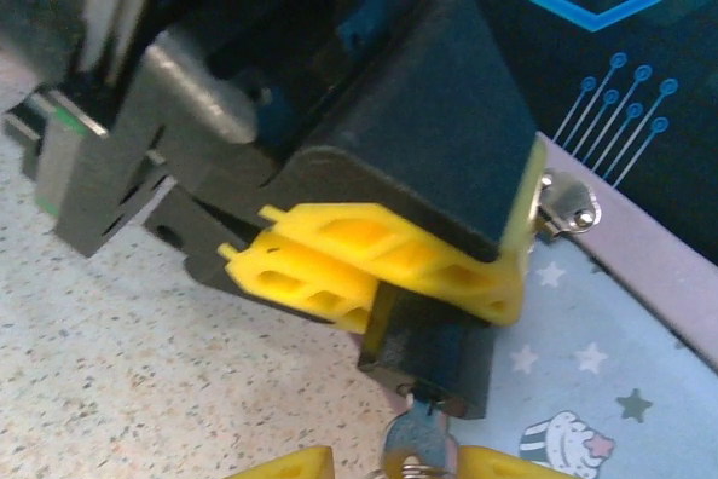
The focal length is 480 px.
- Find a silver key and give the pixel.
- <417, 438>
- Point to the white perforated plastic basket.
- There isn't a white perforated plastic basket in this view.
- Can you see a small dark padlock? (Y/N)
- Y.
